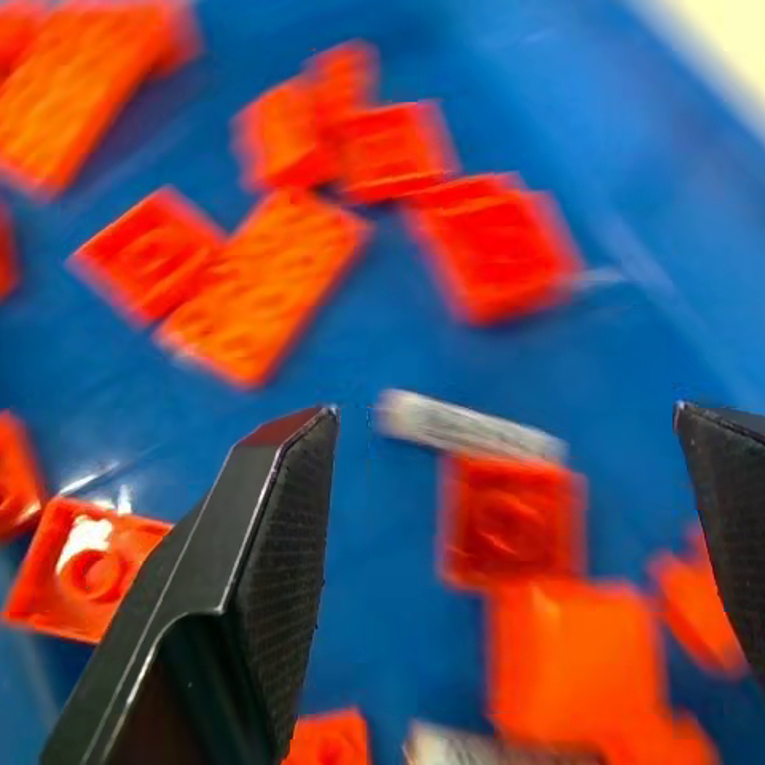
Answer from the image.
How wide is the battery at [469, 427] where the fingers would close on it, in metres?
0.012 metres
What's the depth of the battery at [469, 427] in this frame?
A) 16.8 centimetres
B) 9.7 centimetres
A
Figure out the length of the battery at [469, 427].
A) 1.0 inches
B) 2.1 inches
B
